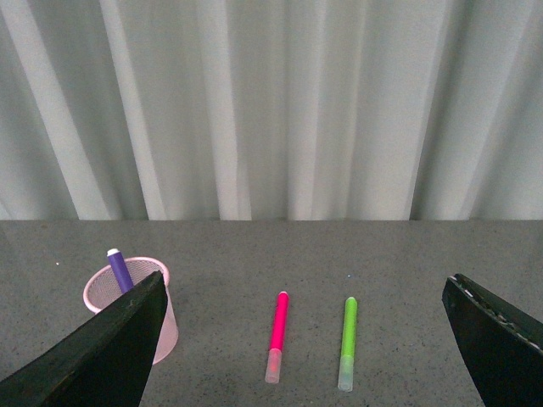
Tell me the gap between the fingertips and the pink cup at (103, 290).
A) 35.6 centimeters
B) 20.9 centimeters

A

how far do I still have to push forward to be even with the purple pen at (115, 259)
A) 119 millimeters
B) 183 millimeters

B

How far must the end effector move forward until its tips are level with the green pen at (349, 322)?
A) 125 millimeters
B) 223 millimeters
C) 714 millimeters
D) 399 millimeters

B

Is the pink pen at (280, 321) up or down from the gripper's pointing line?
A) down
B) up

A

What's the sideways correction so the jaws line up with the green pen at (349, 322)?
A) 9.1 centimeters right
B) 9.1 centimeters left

A

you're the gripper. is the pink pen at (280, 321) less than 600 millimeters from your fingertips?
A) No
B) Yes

B

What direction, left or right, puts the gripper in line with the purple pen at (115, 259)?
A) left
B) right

A

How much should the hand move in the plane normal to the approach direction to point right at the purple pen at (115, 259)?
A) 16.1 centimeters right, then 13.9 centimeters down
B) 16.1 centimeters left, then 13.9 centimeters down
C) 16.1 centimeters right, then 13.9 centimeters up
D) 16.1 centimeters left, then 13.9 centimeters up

B

